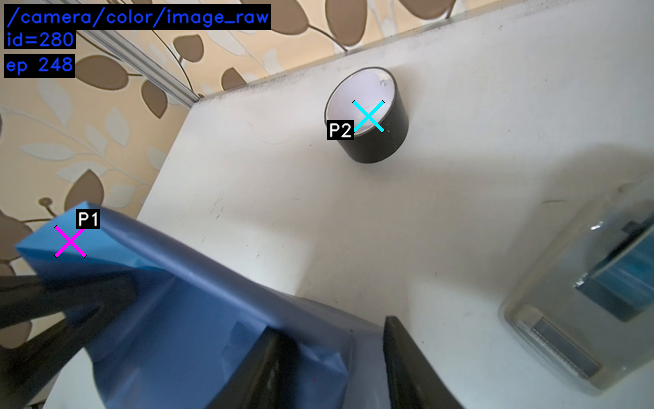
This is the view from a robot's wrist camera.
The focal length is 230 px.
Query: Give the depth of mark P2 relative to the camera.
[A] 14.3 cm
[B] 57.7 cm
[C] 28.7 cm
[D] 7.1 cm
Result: [C] 28.7 cm
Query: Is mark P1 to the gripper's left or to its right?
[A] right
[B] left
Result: [B] left
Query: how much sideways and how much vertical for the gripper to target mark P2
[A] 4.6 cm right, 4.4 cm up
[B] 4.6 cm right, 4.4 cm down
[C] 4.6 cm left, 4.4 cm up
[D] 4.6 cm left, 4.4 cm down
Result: [A] 4.6 cm right, 4.4 cm up
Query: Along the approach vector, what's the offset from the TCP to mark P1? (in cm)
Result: 2.4 cm
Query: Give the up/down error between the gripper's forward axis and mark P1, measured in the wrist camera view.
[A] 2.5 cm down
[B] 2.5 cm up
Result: [B] 2.5 cm up
